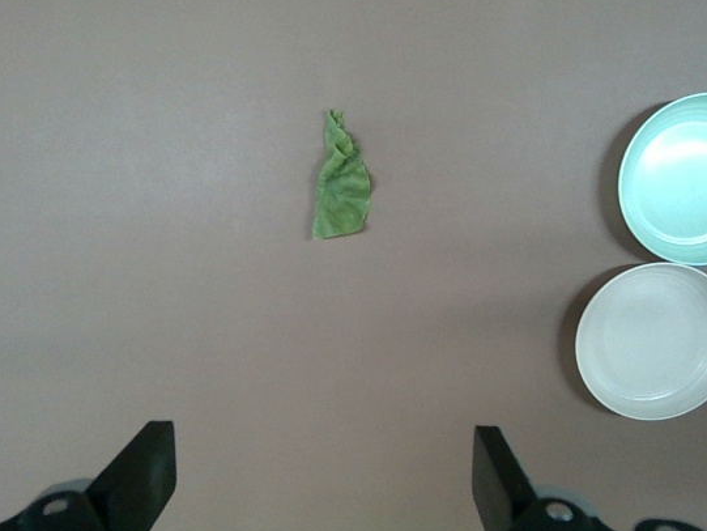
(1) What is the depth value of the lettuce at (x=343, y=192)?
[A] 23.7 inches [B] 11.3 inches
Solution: A
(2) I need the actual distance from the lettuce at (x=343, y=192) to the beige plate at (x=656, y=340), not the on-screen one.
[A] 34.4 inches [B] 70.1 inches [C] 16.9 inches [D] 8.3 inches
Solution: C
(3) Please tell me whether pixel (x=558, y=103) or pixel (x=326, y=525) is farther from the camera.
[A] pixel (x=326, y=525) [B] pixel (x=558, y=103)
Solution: A
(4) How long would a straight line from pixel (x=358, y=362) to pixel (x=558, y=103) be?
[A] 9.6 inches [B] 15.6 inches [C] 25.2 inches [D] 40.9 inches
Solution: B
